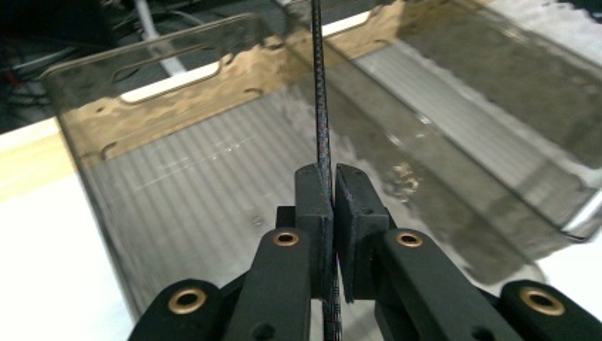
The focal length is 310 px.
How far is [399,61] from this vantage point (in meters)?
0.351

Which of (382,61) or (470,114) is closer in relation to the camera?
(470,114)

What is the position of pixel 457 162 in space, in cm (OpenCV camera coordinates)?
(9.3, -0.5, 18.2)

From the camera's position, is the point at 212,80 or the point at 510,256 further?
the point at 212,80

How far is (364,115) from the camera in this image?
0.193 metres

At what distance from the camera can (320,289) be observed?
0.082 meters

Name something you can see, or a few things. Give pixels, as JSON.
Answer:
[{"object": "thin black chopstick", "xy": [318, 85]}]

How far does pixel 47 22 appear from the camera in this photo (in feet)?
3.980

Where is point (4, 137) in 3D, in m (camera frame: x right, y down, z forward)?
(-0.259, -0.029, 0.267)

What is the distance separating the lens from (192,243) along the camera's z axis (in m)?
0.212

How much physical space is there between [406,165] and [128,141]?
21.8cm

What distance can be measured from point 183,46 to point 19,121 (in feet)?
4.096

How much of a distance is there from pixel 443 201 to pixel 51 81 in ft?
0.822

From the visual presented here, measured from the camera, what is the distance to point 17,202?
22.4cm

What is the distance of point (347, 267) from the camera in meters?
0.082

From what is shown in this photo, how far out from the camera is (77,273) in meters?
0.196

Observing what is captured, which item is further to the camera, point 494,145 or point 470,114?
point 470,114

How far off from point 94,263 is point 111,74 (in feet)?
0.427
